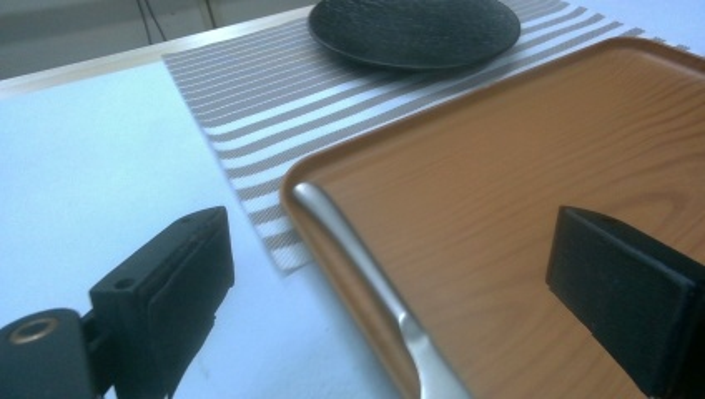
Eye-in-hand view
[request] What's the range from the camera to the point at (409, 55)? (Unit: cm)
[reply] 32.9 cm.
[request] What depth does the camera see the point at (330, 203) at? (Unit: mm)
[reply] 218 mm.
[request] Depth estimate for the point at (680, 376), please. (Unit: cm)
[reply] 6.3 cm.
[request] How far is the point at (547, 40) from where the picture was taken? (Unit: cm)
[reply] 36.7 cm.
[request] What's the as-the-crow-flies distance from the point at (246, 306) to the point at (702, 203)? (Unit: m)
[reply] 0.272 m.
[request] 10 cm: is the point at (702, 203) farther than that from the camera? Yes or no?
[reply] Yes.
